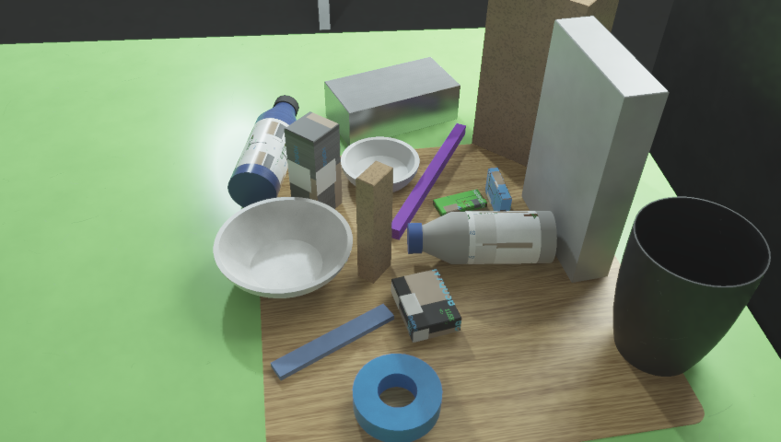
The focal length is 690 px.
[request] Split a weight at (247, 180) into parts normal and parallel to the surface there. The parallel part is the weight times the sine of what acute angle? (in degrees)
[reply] 90 degrees
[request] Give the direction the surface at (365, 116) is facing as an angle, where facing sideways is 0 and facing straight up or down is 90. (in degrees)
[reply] 0 degrees
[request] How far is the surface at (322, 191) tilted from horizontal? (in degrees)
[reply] 90 degrees
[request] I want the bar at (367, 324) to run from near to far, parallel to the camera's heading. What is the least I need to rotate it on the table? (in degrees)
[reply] 54 degrees
